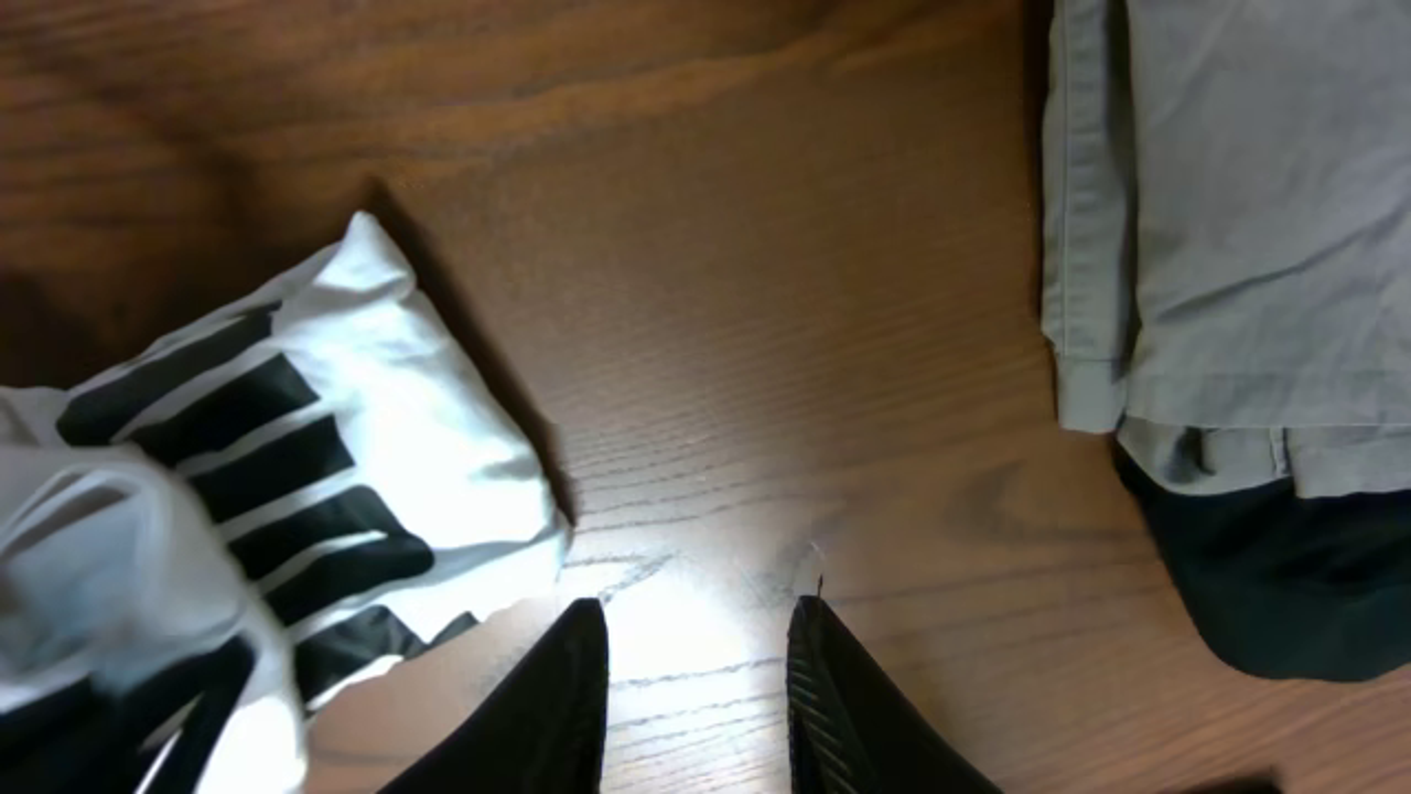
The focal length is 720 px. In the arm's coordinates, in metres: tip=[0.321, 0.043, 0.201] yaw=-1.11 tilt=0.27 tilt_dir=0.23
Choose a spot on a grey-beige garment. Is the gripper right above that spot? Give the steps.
Grey-beige garment: at (1226, 120)
Where the gripper would land: (668, 394)
Gap right in the image: about 0.187 m
Gap up in the image: about 0.104 m
Image right, in the arm's axes = (cos(yaw), sin(yaw)) = (cos(-1.11), sin(-1.11)) = (0.445, -0.896)
Image up, in the arm's axes = (-sin(yaw), cos(yaw)) = (0.896, 0.445)
Move = gap right * image right + gap up * image up = 0.187 * (0.445, -0.896) + 0.104 * (0.896, 0.445) = (0.176, -0.121) m
New position = tip + move = (0.321, 0.043) + (0.176, -0.121) = (0.497, -0.078) m
Distance to move = sqrt(0.176^2 + (-0.121)^2) = 0.214 m
Lined up (within 0.02 m)? 0.214 >= 0.02, so no
